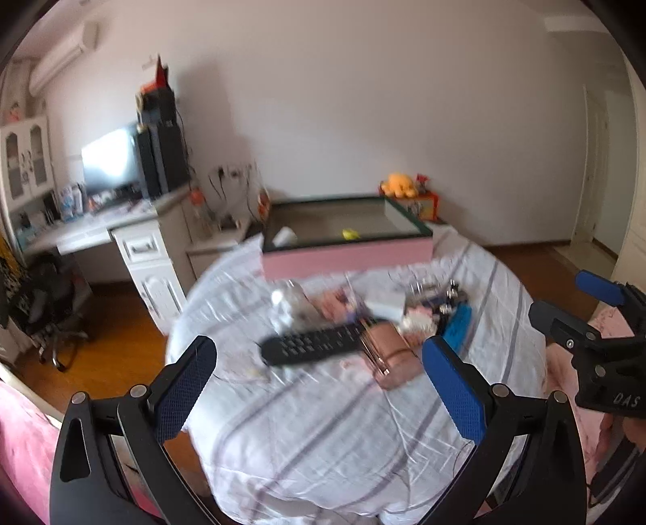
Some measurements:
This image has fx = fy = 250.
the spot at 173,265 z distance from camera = 1.00 m
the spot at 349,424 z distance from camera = 0.18 m
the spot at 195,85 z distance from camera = 1.01 m
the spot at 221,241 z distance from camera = 1.18 m
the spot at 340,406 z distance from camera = 0.19 m
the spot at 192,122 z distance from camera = 1.13 m
